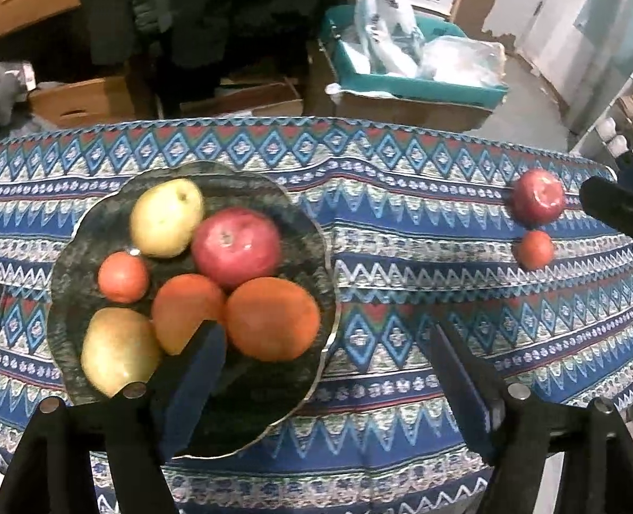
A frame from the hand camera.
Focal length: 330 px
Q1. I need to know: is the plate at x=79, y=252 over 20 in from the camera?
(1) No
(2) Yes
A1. (1) No

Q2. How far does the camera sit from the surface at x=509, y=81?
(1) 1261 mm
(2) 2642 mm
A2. (1) 1261 mm

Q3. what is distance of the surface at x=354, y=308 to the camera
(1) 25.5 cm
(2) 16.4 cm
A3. (1) 25.5 cm

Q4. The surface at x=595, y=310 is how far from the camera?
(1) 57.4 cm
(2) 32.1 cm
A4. (2) 32.1 cm

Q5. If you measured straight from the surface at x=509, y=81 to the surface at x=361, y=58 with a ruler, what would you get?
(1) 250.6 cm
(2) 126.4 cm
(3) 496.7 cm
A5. (2) 126.4 cm

